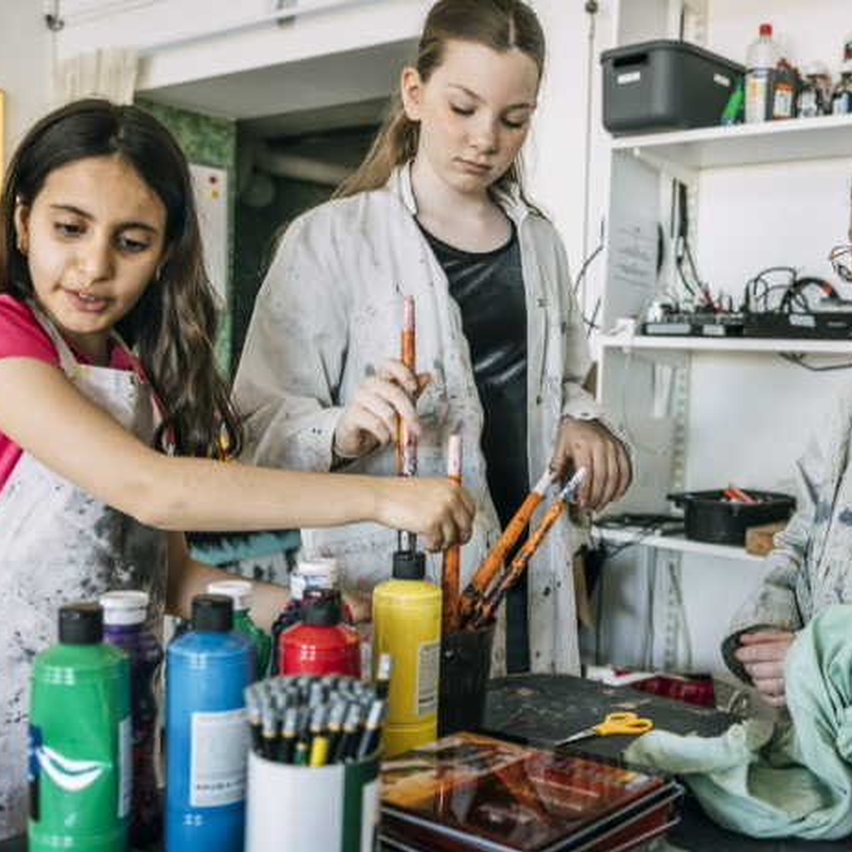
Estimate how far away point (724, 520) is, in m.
2.56
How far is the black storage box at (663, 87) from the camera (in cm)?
260.0
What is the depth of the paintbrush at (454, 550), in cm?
107.3
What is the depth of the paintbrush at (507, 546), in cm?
109.3
